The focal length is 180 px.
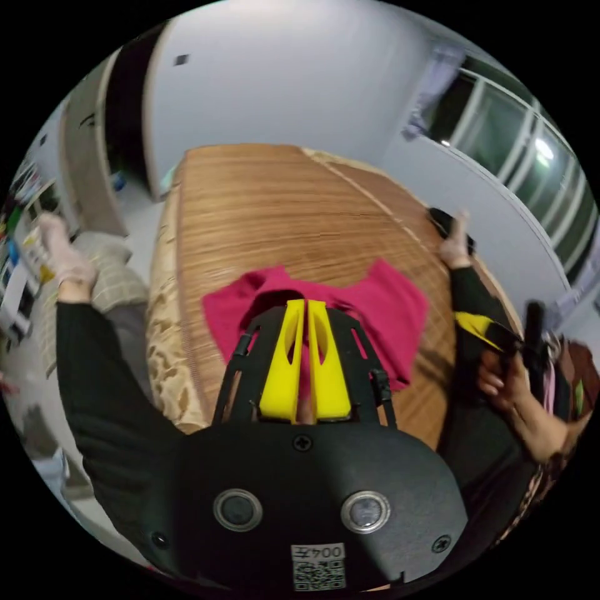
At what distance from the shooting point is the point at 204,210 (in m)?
0.469

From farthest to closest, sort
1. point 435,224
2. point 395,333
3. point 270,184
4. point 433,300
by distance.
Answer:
point 435,224
point 270,184
point 433,300
point 395,333

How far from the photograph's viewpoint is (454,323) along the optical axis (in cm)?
48.7

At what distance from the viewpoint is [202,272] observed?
0.350 meters

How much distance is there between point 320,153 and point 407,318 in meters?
1.580

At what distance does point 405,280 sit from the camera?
0.481m

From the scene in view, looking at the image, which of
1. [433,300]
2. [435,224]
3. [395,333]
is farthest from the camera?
[435,224]

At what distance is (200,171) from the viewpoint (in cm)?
63.0

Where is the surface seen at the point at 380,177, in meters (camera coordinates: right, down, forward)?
(0.738, -1.183, 1.293)

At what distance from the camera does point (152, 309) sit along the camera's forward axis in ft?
1.011

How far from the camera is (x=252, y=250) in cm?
42.2

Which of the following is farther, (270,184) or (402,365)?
(270,184)

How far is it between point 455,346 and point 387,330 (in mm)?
327

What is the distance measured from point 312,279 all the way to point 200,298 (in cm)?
25.5

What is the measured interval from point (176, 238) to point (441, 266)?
3.399ft

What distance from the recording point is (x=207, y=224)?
1.432 ft

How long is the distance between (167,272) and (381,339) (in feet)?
1.614

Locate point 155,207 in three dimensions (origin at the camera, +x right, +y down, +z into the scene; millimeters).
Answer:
(-1635, -1091, 1386)

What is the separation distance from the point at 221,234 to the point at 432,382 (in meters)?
0.676

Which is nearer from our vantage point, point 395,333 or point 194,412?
point 194,412

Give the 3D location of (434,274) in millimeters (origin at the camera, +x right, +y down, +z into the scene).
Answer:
(547, -125, 598)

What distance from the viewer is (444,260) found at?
2.271 ft

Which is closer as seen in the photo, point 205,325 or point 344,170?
point 205,325
